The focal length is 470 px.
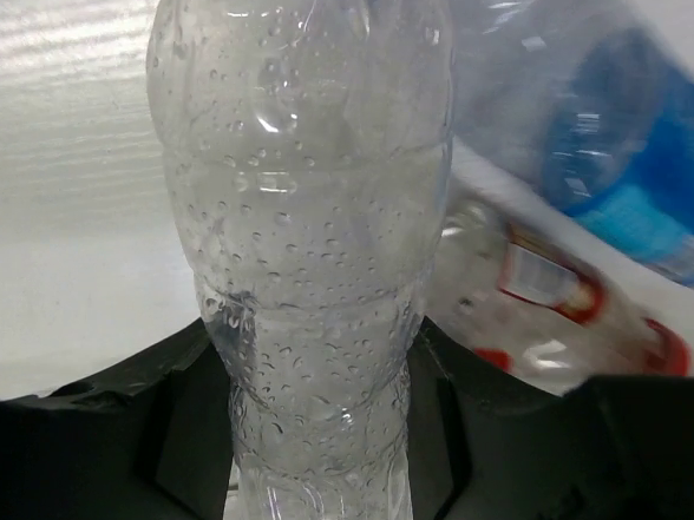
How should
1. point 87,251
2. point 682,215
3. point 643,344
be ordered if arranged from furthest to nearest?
point 643,344, point 87,251, point 682,215

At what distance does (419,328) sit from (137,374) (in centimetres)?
6.6

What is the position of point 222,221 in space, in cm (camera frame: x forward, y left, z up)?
(11.3, 3.1, 1.0)

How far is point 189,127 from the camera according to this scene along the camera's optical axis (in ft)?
0.401

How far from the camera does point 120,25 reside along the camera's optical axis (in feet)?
0.521

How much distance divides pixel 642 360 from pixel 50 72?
0.900 ft

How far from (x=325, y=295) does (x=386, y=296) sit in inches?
0.66

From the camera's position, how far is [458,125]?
0.192m

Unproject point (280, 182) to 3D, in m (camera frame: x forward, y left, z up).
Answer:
(0.111, 0.016, 0.019)

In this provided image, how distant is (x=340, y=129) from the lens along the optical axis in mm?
119

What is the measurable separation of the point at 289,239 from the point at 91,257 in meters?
0.124

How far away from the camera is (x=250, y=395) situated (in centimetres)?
11.8

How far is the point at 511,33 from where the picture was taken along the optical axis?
0.591 ft

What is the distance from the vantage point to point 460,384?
79 mm

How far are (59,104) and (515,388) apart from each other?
0.178 m

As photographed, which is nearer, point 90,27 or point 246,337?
point 246,337

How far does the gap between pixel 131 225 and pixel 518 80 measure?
16.9 cm

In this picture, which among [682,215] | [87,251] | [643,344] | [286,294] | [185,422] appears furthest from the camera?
[643,344]

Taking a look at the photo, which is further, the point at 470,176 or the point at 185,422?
the point at 470,176

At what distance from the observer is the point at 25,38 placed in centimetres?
15.6

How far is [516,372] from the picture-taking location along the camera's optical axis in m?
0.196

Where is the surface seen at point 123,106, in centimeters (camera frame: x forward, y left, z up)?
(17.0, 8.3, 5.7)
